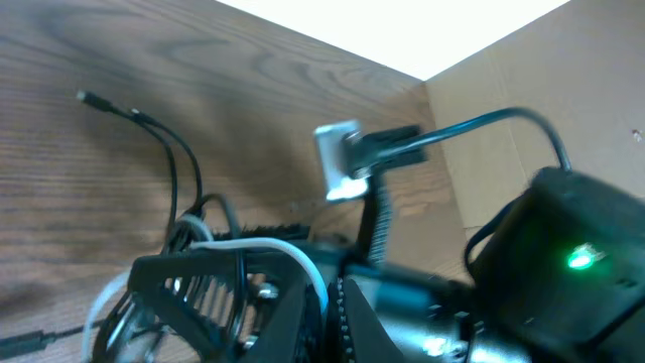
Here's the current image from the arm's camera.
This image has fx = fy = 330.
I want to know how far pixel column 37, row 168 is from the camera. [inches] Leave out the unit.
11.1
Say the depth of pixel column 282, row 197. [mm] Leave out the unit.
459
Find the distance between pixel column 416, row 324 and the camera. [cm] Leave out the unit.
15.0
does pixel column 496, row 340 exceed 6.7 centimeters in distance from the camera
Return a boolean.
true
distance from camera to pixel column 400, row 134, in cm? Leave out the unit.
16.1
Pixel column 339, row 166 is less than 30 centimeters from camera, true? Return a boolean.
true
